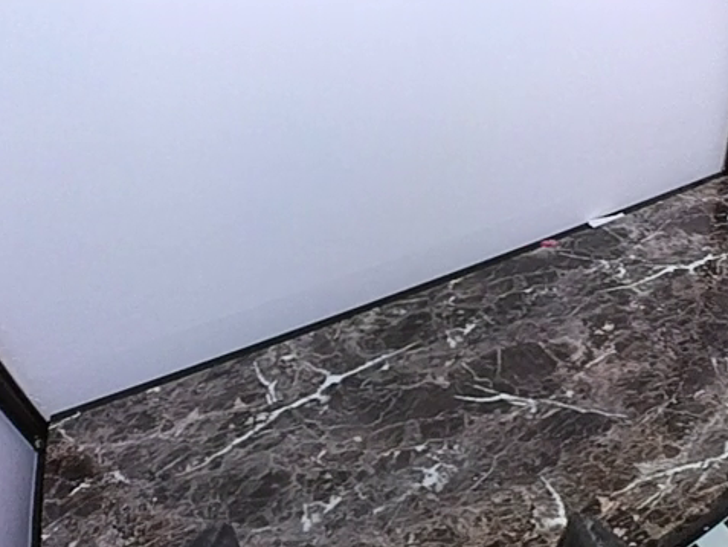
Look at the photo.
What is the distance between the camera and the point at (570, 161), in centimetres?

66.4 cm

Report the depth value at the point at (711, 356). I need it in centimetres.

46.9 cm

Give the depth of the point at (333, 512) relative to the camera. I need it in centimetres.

42.0 cm

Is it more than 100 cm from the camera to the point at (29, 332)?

Nope

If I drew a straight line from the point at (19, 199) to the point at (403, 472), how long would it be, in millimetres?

461 mm

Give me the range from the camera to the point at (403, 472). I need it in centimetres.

44.2 cm

